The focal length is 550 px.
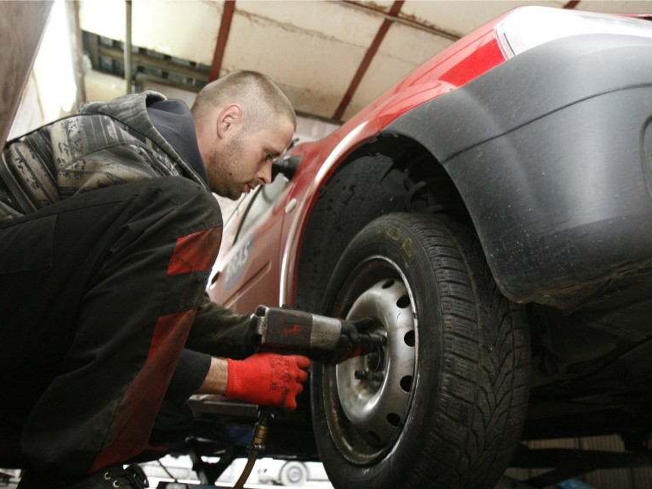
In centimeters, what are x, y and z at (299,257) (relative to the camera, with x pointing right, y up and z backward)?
(-8, -4, -160)

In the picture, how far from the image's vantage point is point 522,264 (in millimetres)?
854

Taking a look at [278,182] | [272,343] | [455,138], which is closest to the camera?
[455,138]

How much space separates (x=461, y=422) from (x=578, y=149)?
483mm

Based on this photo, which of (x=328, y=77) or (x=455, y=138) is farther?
(x=328, y=77)

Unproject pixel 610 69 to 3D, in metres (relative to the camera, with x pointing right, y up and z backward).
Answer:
(0.42, 0.26, -0.82)

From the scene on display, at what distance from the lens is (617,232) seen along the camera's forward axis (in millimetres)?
756

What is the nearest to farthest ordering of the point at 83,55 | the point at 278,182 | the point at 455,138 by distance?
the point at 455,138, the point at 278,182, the point at 83,55

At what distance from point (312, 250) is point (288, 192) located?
0.35 meters

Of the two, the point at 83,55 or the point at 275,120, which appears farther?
the point at 83,55

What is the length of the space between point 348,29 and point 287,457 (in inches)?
126

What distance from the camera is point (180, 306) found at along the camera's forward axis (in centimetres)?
98

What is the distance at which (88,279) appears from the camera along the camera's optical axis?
3.11ft

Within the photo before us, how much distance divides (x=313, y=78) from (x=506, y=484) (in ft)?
12.4

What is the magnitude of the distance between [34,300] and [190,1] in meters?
3.53

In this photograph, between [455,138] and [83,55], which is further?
[83,55]

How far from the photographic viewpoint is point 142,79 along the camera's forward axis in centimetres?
476

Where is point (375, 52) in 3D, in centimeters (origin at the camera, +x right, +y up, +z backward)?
(40, 156, -446)

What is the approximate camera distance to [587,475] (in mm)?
3420

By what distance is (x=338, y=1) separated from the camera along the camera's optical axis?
395 cm

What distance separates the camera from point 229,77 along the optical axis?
67.4 inches

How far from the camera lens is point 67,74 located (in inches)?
162

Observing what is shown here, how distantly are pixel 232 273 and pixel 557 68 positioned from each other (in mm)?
1700
